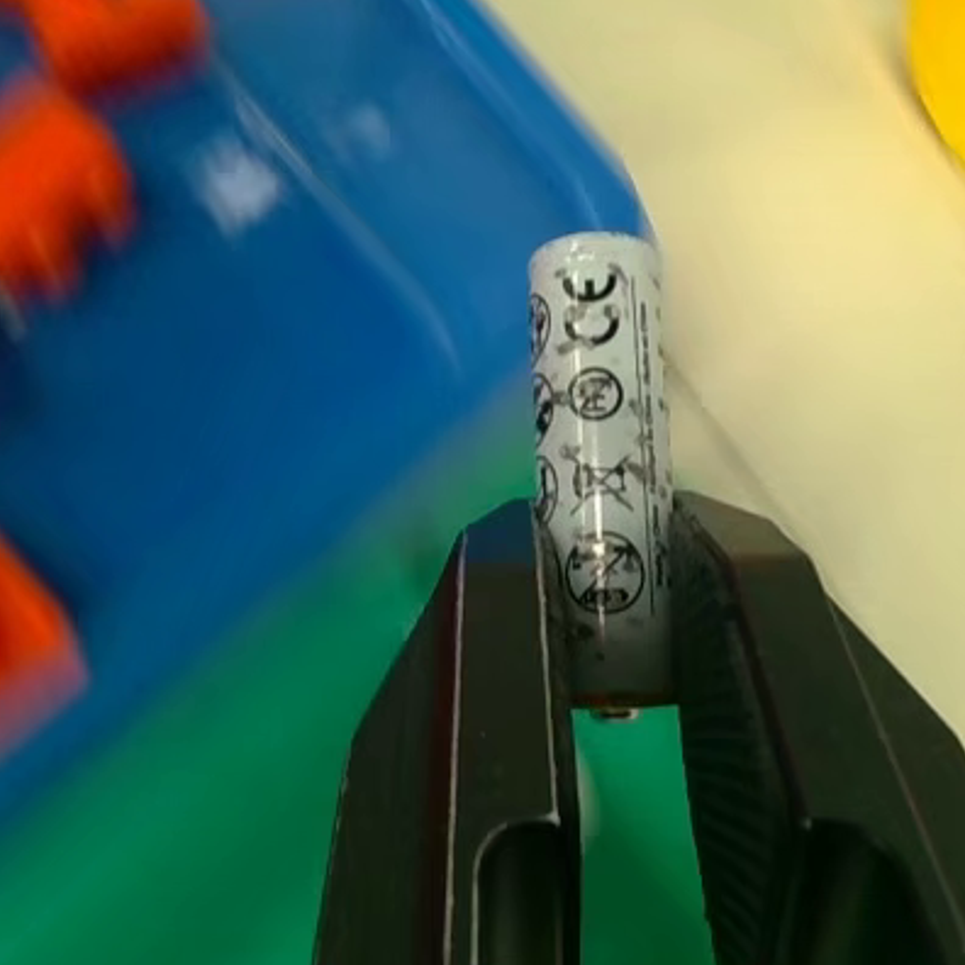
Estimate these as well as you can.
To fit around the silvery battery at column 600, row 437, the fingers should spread 1.3 centimetres.
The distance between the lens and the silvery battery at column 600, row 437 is 9.3 centimetres.
